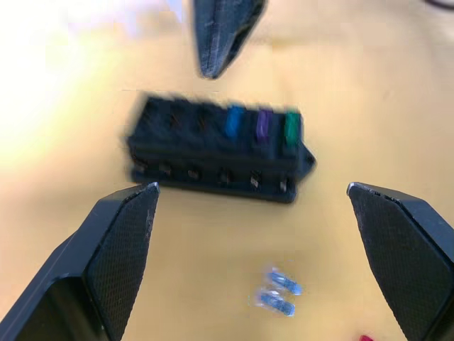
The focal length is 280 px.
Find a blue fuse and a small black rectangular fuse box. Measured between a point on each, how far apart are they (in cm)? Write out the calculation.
Blue fuse: at (235, 113), depth ≈ 15.9 cm
Small black rectangular fuse box: at (235, 149), depth ≈ 14.9 cm
Gap across the image ≈ 2.1 cm
Depth gap = 15.9 - 14.9 = 1.0 cm
Distance = sqrt(gap across the image^2 + depth gap^2) = sqrt(2.1^2 + 1.0^2) = 2.3 cm
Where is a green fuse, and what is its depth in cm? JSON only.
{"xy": [292, 117], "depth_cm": 15.7}
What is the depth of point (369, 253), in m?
0.092
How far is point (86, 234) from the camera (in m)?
0.064
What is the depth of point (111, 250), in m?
0.065
